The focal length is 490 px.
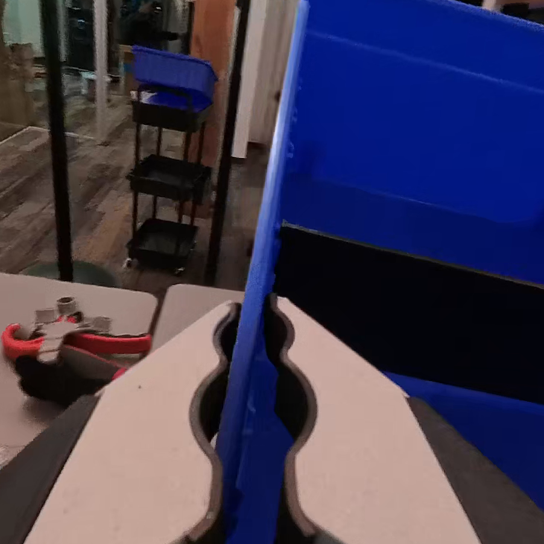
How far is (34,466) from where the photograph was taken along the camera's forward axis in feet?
0.24

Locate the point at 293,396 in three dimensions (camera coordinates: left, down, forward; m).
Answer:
(-0.004, 0.027, 0.099)

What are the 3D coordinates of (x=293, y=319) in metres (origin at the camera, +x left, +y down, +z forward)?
(-0.005, 0.013, 0.119)

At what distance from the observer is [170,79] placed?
1867 mm

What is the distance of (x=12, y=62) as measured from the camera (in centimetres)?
370.6

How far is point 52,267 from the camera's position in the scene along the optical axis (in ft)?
6.27

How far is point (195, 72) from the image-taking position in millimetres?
1856

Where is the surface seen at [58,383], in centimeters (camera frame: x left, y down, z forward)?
(20.7, 11.1, 45.0)

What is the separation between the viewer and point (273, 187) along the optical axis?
0.505 ft

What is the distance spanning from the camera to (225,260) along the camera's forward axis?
2.48 meters

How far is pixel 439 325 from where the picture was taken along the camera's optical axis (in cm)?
19.3

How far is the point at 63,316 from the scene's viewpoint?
57.3 cm
